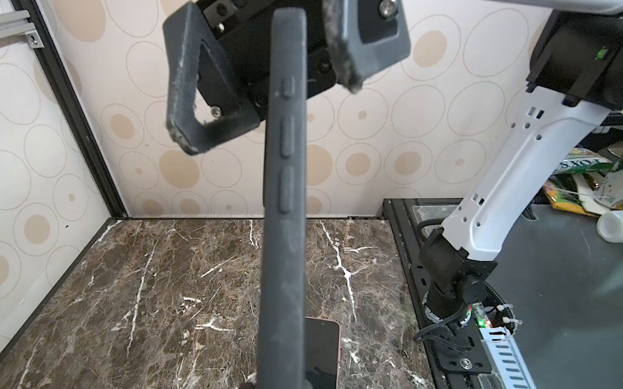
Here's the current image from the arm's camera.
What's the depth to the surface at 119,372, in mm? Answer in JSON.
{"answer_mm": 436}
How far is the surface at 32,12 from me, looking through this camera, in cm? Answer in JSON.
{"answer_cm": 56.0}
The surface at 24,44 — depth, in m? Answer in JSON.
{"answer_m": 0.566}
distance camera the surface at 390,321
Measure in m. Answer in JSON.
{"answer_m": 0.523}
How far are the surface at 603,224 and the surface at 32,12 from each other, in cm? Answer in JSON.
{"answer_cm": 117.9}
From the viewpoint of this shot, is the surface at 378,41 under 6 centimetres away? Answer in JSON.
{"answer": false}
